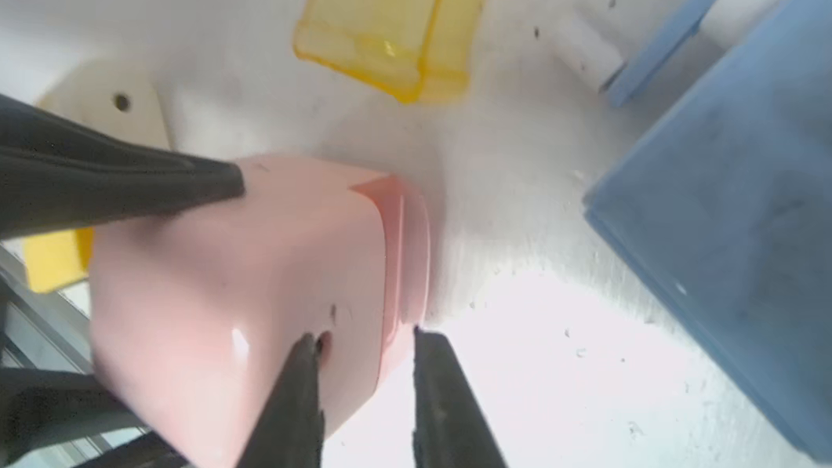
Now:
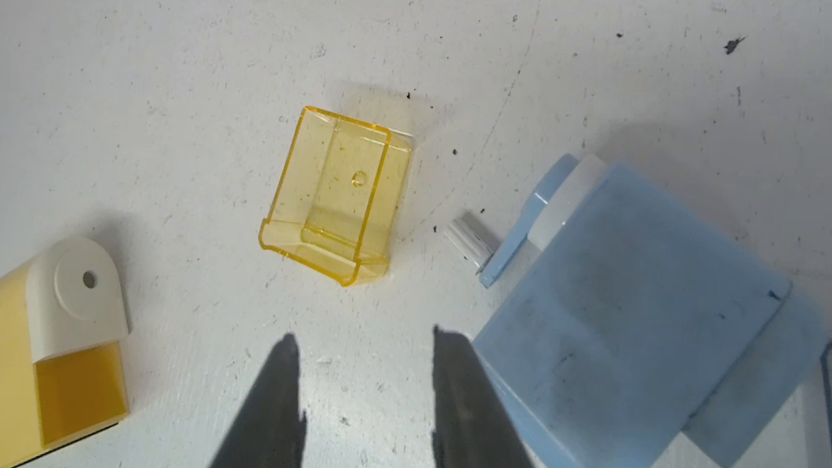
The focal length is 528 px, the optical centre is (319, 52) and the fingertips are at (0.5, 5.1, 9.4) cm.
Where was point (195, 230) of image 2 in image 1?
[233, 46]
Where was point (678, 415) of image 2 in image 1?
out of view
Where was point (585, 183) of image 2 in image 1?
out of view
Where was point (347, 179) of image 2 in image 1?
out of view
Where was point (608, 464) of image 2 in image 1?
out of view
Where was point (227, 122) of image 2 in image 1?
out of view
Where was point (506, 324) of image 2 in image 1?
[666, 154]
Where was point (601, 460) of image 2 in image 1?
out of view
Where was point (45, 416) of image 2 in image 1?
[83, 241]
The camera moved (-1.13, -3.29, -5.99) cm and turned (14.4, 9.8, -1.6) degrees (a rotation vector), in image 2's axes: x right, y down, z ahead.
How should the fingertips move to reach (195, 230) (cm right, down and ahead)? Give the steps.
Same point in image 1: (233, 46)
Lens distortion: small
With the camera's turn undone = (233, 46) rotated by (-14.4, -9.8, 1.6) degrees = (130, 180)
Parallax in x = 130 - 195 = -65 px
Pixels from centre = 130 - 319 = -189 px
Depth = (focal length * move right - pixels from centre * move ahead) / parallax = (528 * (-1.13) - (-189) * (-5.99)) / (-65) = (-596.64 - 1132.11) / (-65) = -1728.75 / (-65) = 26.6 cm
Right of the camera ~ -6.3 cm
Down from the camera ~ 8.4 cm
Offset = (right, down, depth) - fingertips = (-6.3, 8.4, 26.6) - (0.5, 5.1, 9.4) = (-6.8, 3.3, 17.2) cm
Between the fingers? no
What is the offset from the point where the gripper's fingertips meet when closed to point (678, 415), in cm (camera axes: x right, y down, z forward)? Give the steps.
Same point in image 1: out of view, so can't triangulate
Depth ~ 13.2 cm
Right of the camera ~ 9.0 cm
Down from the camera ~ 8.5 cm
Offset = (right, down, depth) - fingertips = (9.0, 8.5, 13.2) - (0.5, 5.1, 9.4) = (8.5, 3.4, 3.8) cm
Between the fingers? no
